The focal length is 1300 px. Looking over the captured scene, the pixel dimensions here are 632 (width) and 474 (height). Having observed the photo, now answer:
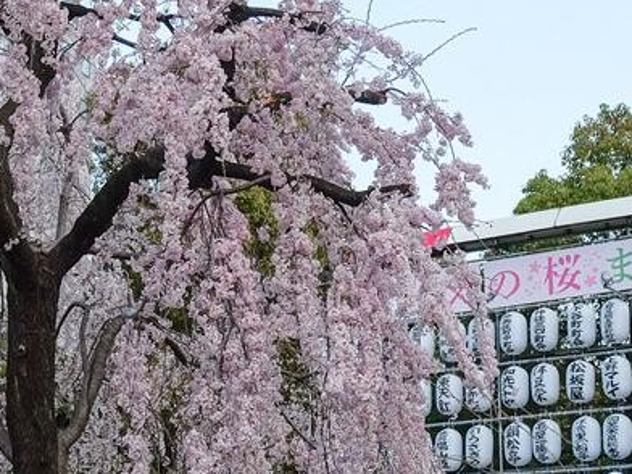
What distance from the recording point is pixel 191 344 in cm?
1321

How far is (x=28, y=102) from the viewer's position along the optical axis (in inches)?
422

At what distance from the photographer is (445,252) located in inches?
487

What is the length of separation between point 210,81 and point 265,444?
190 inches

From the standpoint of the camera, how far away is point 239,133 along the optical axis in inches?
483

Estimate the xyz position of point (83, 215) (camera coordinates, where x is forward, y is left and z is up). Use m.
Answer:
(11.83, 2.13, 0.20)

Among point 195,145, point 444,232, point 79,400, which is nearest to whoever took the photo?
point 195,145

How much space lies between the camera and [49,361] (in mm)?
11600

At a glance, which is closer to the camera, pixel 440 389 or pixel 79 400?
pixel 79 400

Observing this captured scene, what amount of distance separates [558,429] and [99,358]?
11.7 m

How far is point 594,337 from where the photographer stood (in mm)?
22204

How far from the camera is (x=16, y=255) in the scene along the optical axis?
454 inches

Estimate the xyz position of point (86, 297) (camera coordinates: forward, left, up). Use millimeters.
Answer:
(16233, 2897, -759)

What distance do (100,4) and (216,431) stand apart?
4.07m

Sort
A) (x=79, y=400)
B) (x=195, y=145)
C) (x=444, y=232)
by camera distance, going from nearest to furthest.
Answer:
(x=195, y=145) → (x=79, y=400) → (x=444, y=232)

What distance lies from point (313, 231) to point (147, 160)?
2709 mm

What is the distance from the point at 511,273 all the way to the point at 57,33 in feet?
44.4

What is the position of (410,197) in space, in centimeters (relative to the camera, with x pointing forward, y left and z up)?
(1141, -81, 34)

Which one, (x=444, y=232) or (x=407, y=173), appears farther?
(x=444, y=232)

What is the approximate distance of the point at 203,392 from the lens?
36.5ft

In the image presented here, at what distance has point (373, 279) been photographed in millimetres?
11533

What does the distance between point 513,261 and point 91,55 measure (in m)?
12.8

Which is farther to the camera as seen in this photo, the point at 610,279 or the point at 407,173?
the point at 610,279
